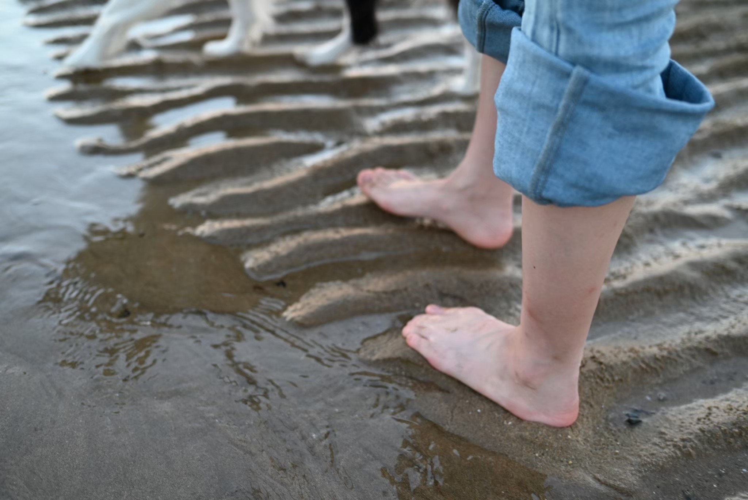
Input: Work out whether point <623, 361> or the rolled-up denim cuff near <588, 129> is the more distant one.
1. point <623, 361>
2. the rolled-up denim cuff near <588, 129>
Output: 1
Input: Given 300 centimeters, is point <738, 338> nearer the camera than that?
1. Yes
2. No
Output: 1
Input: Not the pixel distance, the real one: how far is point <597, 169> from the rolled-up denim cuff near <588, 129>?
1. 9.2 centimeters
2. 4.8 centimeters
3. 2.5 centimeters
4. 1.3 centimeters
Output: 2
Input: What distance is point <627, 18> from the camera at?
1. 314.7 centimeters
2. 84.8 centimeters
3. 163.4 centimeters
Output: 2
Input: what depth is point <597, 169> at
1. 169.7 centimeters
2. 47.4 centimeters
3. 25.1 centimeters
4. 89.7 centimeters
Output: 4
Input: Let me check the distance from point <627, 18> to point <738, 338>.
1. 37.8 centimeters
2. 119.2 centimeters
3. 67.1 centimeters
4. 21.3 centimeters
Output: 3
